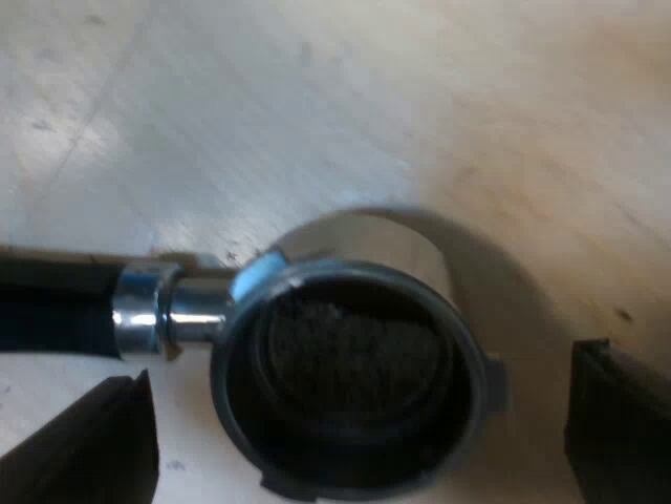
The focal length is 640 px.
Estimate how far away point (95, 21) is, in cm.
17.4
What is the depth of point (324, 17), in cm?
16.7
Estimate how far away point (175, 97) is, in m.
0.174
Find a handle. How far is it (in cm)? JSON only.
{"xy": [55, 303], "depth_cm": 16.1}
